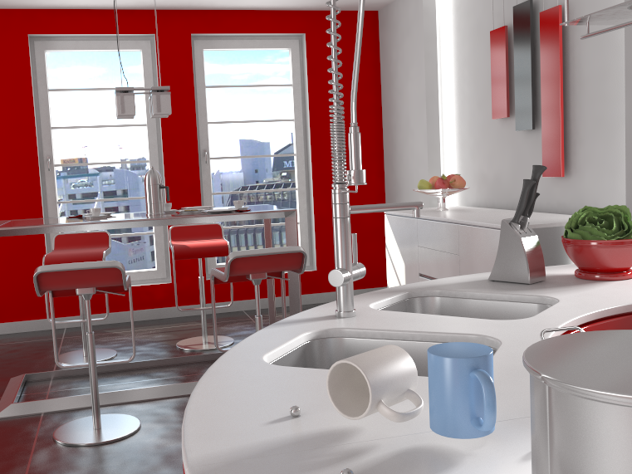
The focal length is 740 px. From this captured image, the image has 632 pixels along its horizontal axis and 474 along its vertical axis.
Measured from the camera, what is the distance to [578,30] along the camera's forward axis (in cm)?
426

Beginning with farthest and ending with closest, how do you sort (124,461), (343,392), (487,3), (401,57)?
(401,57) → (487,3) → (124,461) → (343,392)

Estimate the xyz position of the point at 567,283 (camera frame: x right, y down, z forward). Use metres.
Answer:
(0.69, 0.13, 2.04)

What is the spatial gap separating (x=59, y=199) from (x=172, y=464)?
3.60 meters

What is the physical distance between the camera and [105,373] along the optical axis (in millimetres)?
4633

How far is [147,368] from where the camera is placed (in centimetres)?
471

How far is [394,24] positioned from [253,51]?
1.25 m

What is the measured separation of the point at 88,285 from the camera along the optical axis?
337 centimetres

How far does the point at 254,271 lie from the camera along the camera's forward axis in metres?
3.56

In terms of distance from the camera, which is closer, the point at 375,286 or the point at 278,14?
the point at 278,14

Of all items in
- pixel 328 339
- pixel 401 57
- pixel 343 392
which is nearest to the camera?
pixel 343 392

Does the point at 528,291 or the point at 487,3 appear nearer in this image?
the point at 528,291

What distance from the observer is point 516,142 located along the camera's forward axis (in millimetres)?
4970

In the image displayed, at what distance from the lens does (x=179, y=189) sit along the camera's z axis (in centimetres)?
627

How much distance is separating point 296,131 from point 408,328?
5182 millimetres

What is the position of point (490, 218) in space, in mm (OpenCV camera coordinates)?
(1022, -107, 4341)

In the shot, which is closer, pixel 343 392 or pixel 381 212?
pixel 343 392

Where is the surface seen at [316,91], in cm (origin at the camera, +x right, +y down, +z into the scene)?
(1, -129, 653)

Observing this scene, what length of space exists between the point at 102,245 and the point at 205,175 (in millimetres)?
1496

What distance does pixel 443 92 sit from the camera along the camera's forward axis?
5.98m

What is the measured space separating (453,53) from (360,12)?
4.48 m

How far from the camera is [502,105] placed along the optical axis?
499 centimetres

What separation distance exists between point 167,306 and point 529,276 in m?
4.69
